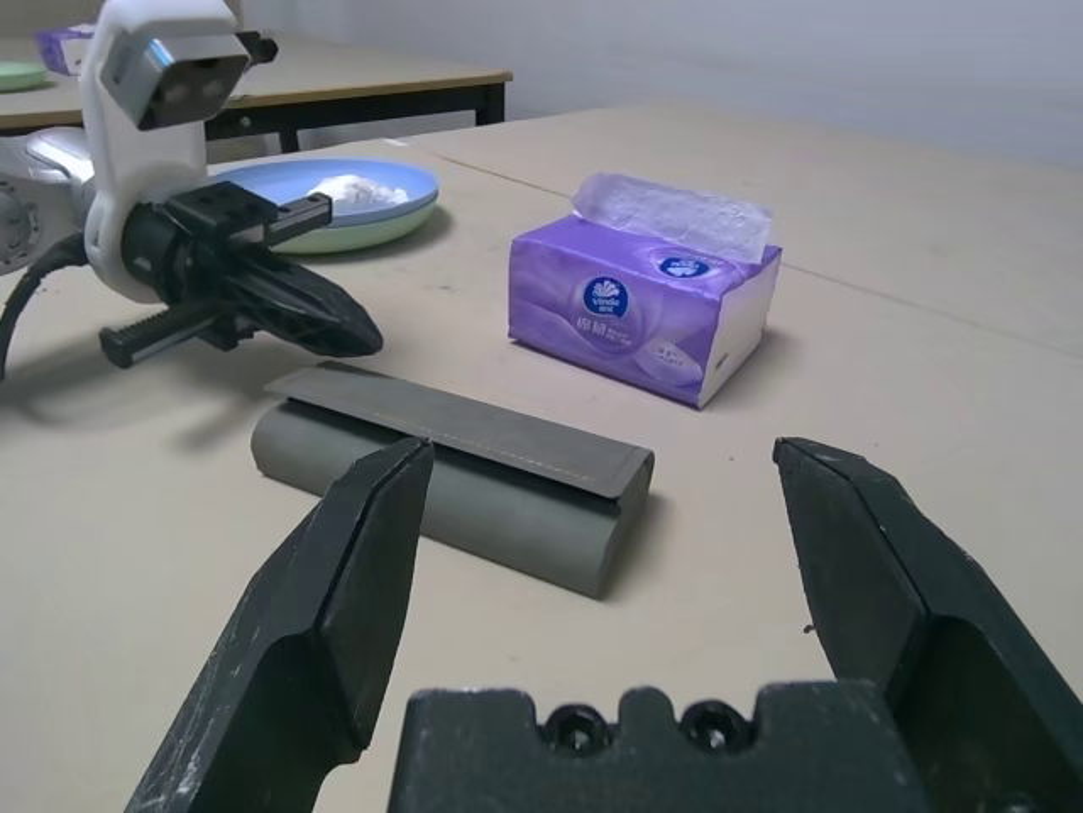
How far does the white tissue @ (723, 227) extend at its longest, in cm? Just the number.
10.6

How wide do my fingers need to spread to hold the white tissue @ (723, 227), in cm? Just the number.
2.5

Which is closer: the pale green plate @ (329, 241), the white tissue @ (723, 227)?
white tissue

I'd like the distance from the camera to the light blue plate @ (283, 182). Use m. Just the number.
0.605

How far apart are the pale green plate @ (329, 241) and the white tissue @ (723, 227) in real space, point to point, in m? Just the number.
0.282

